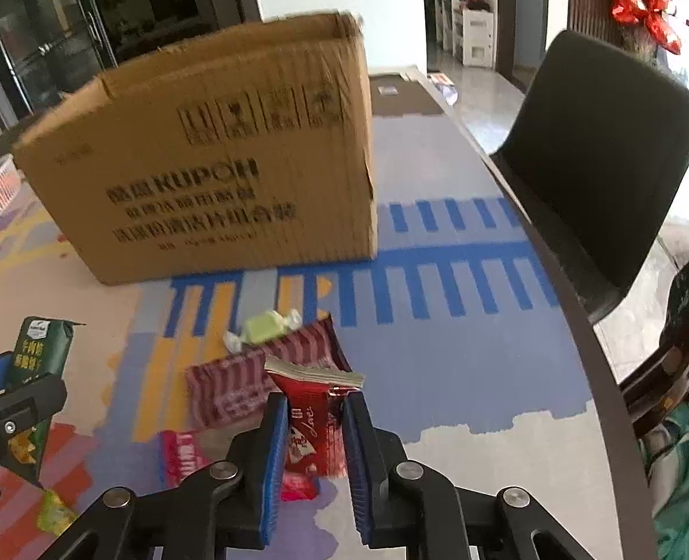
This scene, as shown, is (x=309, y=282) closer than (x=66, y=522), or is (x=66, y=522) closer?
(x=66, y=522)

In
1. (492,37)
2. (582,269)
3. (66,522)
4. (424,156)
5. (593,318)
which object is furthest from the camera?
(492,37)

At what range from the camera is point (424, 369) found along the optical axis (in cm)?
19.5

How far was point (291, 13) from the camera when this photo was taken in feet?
3.429

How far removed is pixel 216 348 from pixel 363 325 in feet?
0.314

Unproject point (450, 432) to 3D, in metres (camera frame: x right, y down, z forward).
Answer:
(0.057, 0.079, 0.170)

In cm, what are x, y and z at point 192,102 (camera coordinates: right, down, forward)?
(-7.3, -9.1, 15.1)

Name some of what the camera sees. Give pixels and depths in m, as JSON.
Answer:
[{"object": "red snack packet", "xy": [312, 430], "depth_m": 0.110}]

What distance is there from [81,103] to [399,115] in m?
0.358

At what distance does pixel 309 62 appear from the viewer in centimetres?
14.1

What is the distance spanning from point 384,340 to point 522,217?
16.8 cm

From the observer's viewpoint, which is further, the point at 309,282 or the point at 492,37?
the point at 492,37

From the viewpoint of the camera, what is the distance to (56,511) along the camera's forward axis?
0.418ft

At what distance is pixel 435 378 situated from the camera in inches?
7.53

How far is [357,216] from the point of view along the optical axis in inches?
8.53

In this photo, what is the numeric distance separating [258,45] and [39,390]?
288 millimetres

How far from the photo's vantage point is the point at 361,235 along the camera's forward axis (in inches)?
9.04

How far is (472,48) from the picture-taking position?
2744 mm
